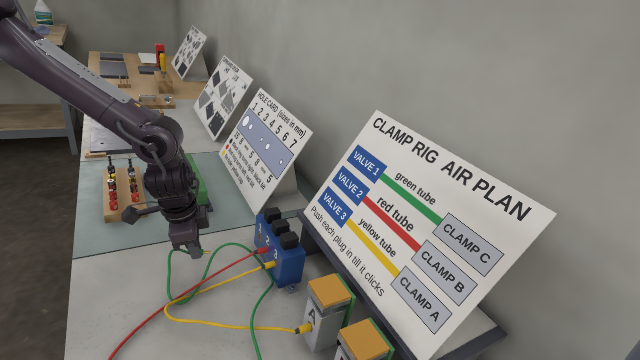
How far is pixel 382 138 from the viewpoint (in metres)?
0.731

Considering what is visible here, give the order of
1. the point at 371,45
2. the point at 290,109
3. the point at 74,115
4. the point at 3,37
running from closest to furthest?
the point at 3,37 → the point at 371,45 → the point at 290,109 → the point at 74,115

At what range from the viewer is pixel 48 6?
2.652 meters

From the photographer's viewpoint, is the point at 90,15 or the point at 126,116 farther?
the point at 90,15

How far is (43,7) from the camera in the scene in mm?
2507

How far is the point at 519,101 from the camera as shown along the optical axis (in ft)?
1.808

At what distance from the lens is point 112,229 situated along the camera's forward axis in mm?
859

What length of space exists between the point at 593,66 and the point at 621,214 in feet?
0.672

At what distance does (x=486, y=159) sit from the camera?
61.4cm

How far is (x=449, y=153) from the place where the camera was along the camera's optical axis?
611mm

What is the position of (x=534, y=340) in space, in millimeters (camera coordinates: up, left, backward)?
(-275, -368, -576)

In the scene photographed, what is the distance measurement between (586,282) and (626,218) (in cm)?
11.3

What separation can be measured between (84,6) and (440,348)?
3.505 metres

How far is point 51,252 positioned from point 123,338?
65.05 inches

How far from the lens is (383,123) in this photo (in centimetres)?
74.4

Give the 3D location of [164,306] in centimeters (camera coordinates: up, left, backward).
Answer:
(-25.6, 31.5, -68.0)

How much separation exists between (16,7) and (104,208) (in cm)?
55.2

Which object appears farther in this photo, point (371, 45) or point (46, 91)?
point (46, 91)

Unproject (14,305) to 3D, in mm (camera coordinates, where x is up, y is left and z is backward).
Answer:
(-577, 1405, -1544)

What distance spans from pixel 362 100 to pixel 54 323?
1669 millimetres

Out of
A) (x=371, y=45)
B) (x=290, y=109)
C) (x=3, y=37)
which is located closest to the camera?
(x=3, y=37)

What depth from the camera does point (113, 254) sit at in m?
0.788
